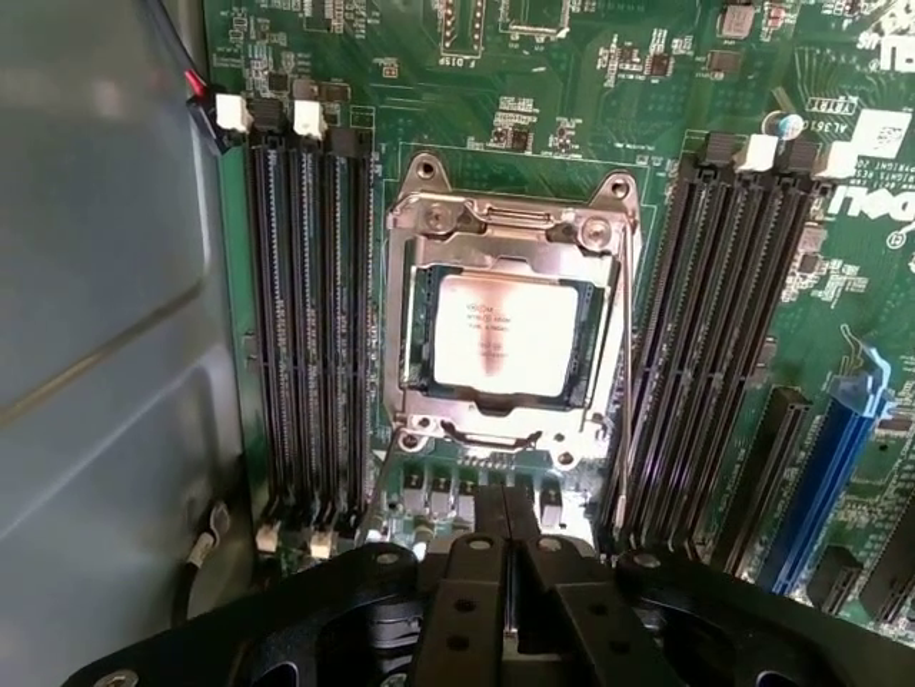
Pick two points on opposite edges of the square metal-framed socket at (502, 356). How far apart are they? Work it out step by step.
True span ≈ 8.4 cm
Opposite edges: (493, 452), (517, 198)
Apparent span = √((517 − 493)² + (452 − 198)²) = 255 px
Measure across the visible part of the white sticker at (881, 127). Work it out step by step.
True span ≈ 1.2 cm
Opposite edges: (879, 156), (883, 110)
Apparent span = √((883 − 879)² + (156 − 110)²) = 46 px
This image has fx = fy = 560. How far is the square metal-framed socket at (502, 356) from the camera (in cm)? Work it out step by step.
Depth = focal length × true span / apparent span = 560 × 8.4 / 255 = 18.4 cm
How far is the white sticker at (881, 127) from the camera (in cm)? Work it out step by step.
Depth = focal length × true span / apparent span = 560 × 1.2 / 46 = 14.6 cm
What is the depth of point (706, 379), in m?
0.181
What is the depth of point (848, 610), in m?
0.223
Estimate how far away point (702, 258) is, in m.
0.164
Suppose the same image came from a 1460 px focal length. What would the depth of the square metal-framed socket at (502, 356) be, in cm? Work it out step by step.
Depth = focal length × true span / apparent span = 1460 × 8.4 / 255 = 48.1 cm
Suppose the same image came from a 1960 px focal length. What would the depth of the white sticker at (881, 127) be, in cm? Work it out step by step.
Depth = focal length × true span / apparent span = 1960 × 1.2 / 46 = 51.1 cm
